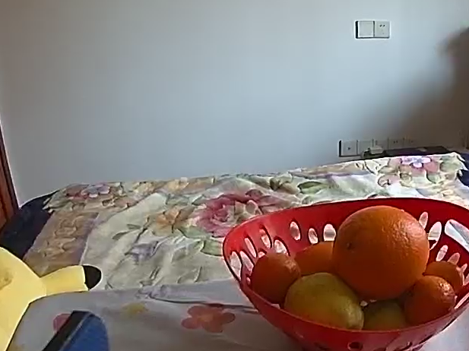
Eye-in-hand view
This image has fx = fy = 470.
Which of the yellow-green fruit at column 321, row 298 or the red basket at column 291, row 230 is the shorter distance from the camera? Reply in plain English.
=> the yellow-green fruit
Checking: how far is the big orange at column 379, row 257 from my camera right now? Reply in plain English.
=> Looks like 13.9in.
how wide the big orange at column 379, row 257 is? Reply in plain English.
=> It's about 3.0in across.
